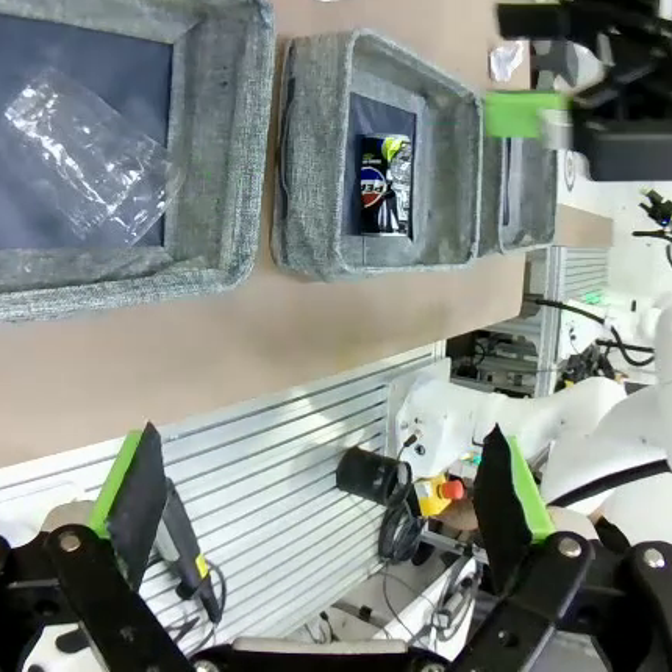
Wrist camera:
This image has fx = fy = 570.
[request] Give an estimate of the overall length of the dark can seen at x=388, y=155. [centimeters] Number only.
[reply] 10.6
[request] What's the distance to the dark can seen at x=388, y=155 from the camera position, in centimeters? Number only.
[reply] 57.9
